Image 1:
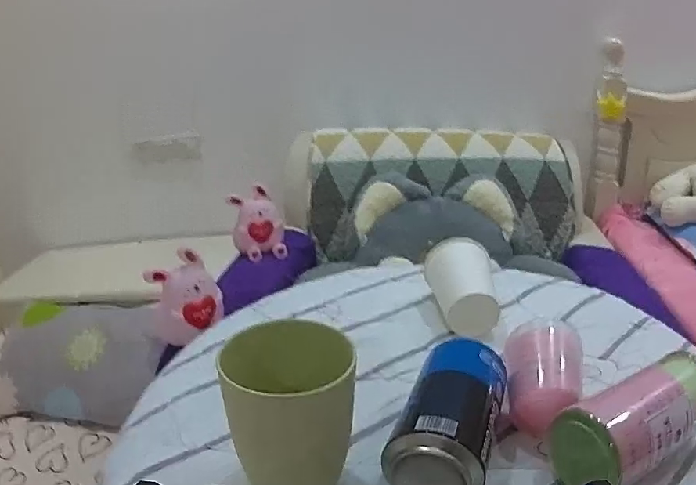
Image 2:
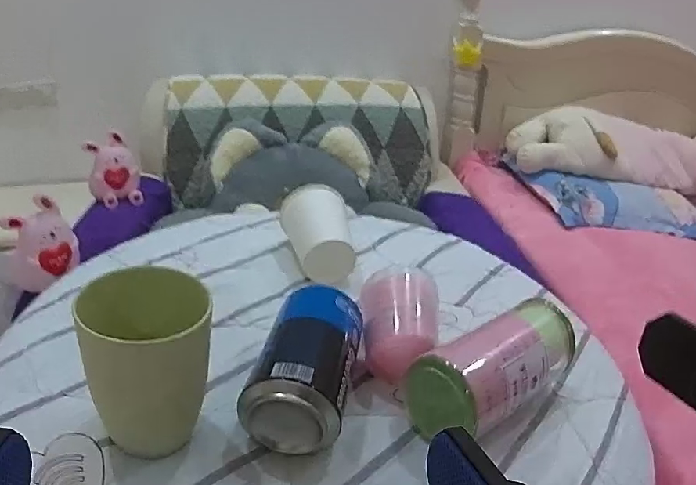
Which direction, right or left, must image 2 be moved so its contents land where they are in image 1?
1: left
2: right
2

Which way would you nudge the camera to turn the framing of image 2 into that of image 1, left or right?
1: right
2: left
2

